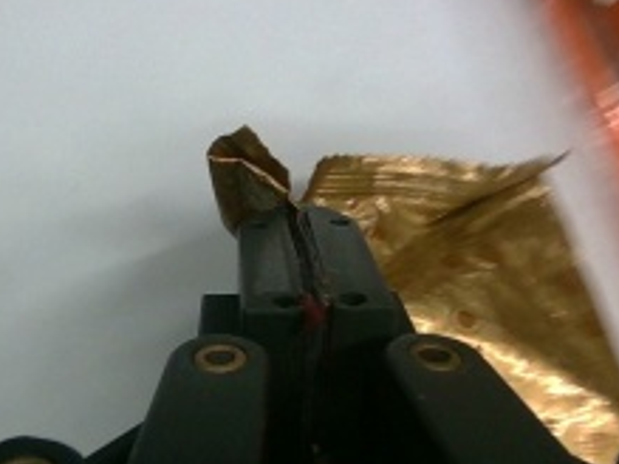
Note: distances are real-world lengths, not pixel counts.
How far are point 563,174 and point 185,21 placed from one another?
4.21 inches

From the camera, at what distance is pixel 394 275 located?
4.30 inches

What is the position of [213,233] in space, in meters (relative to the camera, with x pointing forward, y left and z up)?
(0.143, 0.023, 0.000)

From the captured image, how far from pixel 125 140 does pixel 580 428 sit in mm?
115

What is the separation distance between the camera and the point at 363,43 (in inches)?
6.72

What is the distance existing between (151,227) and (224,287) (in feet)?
0.075

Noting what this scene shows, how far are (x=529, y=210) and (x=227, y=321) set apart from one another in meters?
0.058

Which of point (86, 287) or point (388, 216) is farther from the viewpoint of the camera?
point (86, 287)

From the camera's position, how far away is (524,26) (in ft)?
0.589

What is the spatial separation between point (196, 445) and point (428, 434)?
0.023 metres

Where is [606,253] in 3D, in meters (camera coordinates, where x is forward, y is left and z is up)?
(0.153, -0.069, -0.005)

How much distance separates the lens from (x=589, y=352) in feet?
0.336

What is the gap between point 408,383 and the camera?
7.0 cm

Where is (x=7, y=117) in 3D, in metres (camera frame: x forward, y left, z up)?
(0.149, 0.077, 0.029)

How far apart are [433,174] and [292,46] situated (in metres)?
0.073

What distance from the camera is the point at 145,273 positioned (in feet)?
0.449

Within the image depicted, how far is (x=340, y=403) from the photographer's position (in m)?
0.082

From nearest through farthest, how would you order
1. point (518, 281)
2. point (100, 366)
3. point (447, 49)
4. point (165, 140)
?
point (518, 281) < point (100, 366) < point (165, 140) < point (447, 49)

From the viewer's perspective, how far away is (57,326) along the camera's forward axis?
13.0 cm

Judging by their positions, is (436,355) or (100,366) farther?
(100,366)

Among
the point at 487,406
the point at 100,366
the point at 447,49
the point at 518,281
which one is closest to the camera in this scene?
the point at 487,406

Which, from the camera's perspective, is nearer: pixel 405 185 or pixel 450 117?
pixel 405 185

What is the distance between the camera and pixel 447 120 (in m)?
0.164
